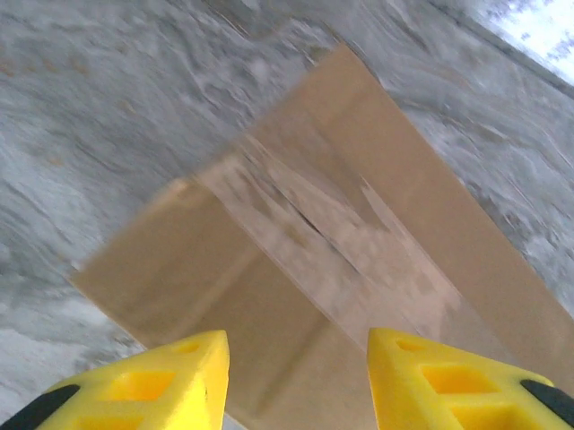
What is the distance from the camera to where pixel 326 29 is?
0.347 meters

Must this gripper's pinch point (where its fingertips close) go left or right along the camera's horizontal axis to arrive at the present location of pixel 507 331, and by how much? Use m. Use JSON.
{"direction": "right", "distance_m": 0.098}

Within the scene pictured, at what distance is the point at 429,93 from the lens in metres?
0.390

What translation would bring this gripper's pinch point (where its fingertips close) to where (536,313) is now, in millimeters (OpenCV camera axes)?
(117, 12, 75)

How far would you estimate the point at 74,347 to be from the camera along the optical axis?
23.4cm

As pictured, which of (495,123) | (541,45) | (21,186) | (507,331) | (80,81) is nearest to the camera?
(507,331)

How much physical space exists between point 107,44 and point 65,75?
0.039 m

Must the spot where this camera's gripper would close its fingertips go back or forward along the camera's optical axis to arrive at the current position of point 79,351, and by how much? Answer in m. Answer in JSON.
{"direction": "forward", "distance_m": 0.142}

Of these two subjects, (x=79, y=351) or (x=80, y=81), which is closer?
(x=79, y=351)

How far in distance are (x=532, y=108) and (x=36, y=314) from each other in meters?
0.577

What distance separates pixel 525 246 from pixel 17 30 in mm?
533

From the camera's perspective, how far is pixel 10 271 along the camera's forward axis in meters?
0.226

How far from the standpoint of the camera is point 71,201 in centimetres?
24.4

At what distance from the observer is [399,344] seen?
3.07 inches

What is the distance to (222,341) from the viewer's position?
3.38 inches

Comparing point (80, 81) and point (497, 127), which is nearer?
point (80, 81)

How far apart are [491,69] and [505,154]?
11.0 centimetres

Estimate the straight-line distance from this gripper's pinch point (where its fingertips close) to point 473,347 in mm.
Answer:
101

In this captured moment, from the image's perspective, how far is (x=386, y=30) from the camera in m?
0.377

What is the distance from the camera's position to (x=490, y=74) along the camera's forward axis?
436 millimetres

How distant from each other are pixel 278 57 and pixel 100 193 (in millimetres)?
194

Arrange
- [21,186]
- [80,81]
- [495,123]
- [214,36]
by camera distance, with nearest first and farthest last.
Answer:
1. [21,186]
2. [80,81]
3. [214,36]
4. [495,123]

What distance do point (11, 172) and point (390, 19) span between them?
38.0 centimetres

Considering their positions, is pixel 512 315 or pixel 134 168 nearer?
pixel 512 315

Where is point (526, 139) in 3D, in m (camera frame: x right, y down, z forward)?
(0.302, -0.098, 0.448)

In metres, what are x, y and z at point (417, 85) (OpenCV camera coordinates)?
(0.139, -0.143, 0.385)

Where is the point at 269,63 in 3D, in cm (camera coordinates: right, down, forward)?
(-2.0, -13.8, 31.8)
